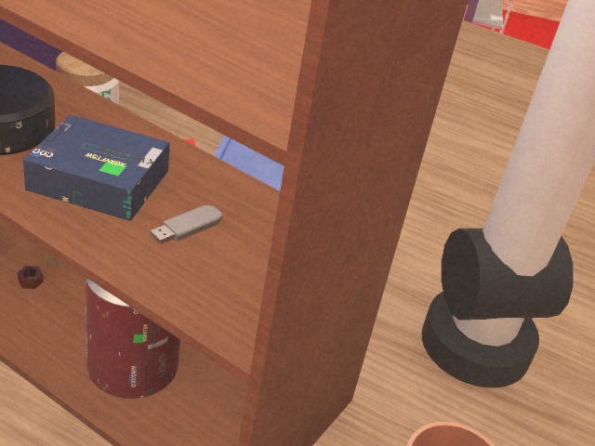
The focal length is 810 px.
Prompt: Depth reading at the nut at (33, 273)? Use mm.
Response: The nut at (33, 273) sits about 733 millimeters away.

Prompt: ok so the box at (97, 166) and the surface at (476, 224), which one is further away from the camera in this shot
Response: The surface at (476, 224), it's more distant.

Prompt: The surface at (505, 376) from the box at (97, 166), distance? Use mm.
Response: Roughly 394 millimeters.

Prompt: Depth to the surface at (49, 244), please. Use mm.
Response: It's roughly 540 millimeters from the lens.

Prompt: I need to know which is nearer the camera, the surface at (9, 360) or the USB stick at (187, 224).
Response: It's the USB stick at (187, 224).

